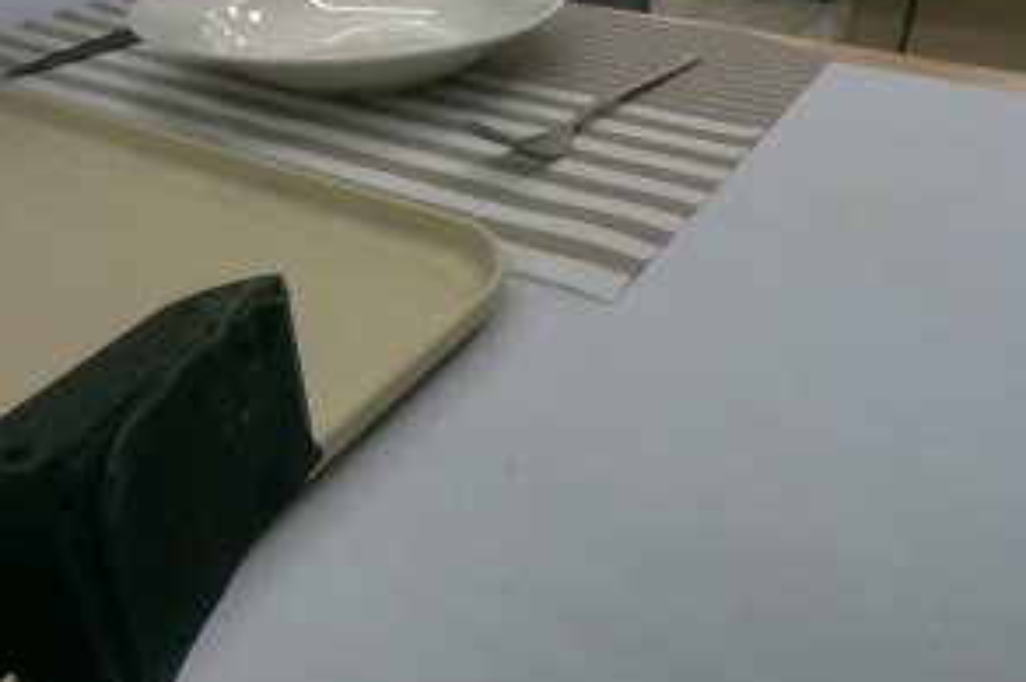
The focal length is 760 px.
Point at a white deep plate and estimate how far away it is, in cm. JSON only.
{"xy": [348, 8], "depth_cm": 44.8}
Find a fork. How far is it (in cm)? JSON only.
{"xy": [586, 113], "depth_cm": 35.2}
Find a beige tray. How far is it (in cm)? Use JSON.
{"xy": [43, 246], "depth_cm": 25.4}
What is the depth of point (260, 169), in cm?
28.2
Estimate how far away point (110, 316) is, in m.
0.23
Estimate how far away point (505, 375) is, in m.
0.21
